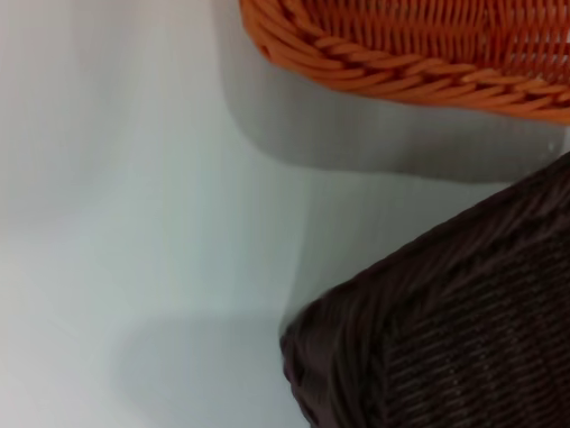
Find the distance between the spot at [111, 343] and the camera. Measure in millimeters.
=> approximately 269 millimeters
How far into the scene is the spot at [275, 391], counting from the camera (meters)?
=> approximately 0.300 meters
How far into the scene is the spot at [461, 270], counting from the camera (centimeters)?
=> approximately 22.0 centimeters
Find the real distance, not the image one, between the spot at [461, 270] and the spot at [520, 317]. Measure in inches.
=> approximately 6.1 inches
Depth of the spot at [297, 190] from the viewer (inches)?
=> approximately 12.1 inches
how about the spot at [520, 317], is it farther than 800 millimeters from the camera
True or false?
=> false
